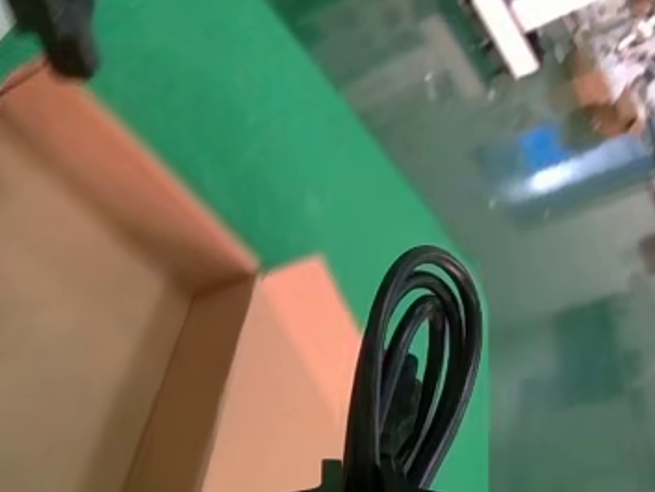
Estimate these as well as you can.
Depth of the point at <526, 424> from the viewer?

Roughly 2744 millimeters from the viewpoint.

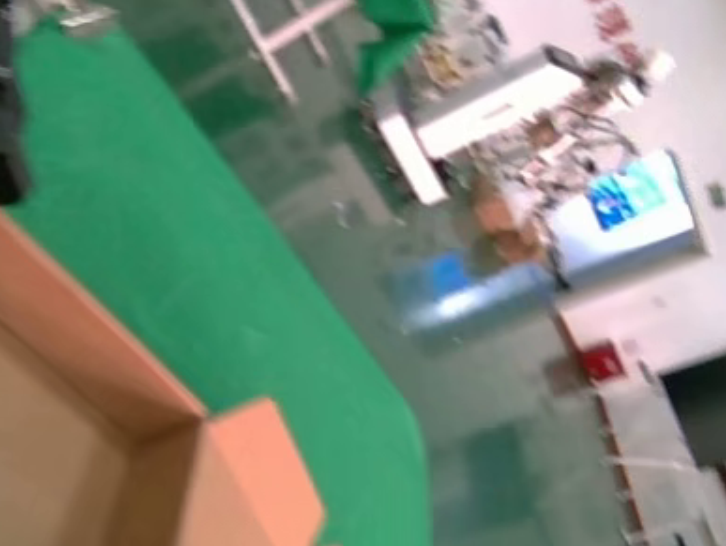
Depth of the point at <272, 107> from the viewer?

Roughly 3423 millimeters from the viewpoint.

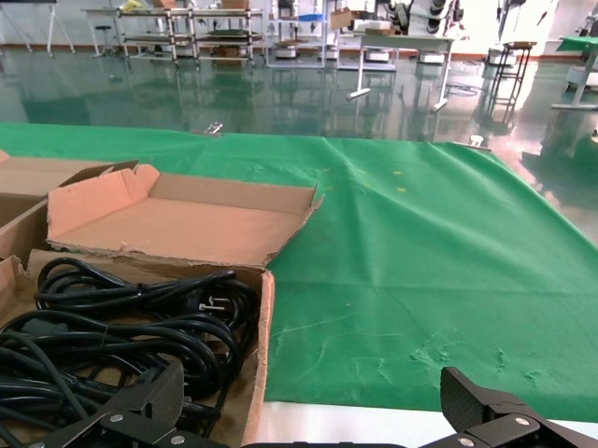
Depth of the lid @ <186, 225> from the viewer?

Roughly 418 millimeters from the viewpoint.

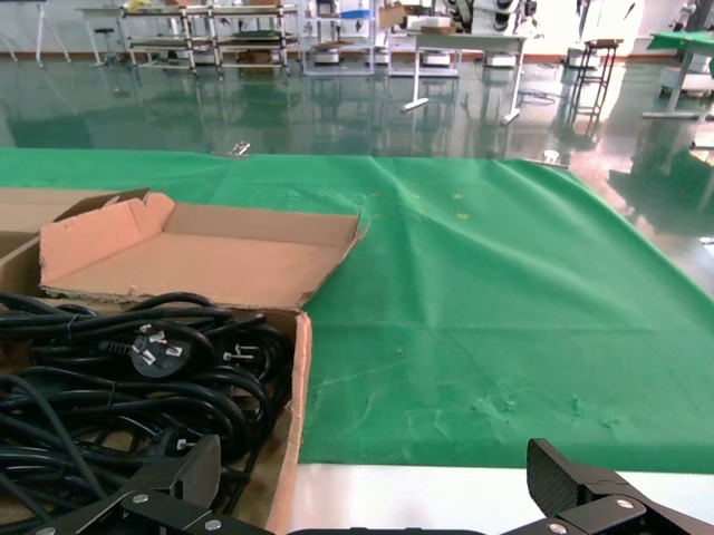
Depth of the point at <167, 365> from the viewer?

Roughly 274 millimeters from the viewpoint.

